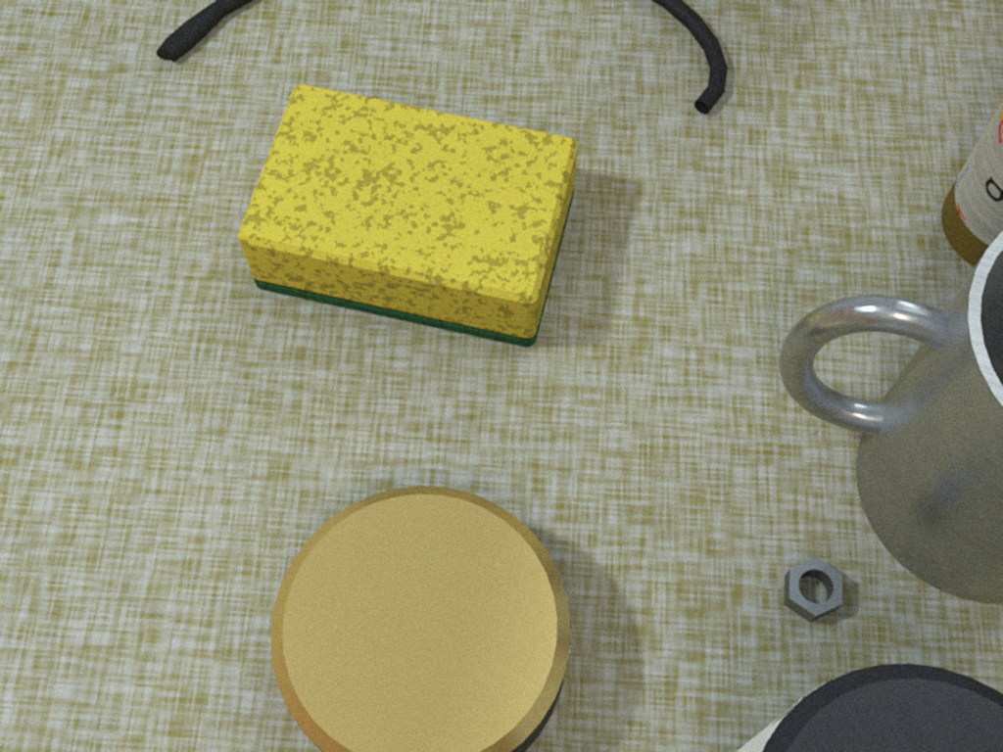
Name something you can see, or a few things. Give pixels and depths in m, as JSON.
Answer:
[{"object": "nut", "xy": [823, 576], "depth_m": 0.386}, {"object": "can", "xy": [421, 628], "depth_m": 0.349}]

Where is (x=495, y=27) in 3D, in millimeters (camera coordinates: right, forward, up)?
(-2, 480, 134)

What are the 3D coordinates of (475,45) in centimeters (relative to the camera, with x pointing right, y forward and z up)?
(-1.0, 47.7, 12.6)

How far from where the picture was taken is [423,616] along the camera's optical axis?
1.151 feet

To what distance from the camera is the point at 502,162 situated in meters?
0.413

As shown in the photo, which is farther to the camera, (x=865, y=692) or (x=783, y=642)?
(x=783, y=642)

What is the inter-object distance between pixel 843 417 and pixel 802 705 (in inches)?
5.22

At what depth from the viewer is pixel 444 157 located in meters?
0.414

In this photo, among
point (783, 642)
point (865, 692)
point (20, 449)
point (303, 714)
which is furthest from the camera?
point (20, 449)

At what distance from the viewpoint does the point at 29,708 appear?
37.5cm

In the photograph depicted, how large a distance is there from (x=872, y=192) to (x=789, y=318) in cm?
6.1

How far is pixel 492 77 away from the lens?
0.470 metres

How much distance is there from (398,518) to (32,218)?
188 mm

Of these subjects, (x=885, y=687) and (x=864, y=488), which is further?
(x=864, y=488)

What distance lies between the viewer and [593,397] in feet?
1.366

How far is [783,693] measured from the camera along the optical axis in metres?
0.376

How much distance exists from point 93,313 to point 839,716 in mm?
284

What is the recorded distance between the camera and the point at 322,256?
15.76 inches
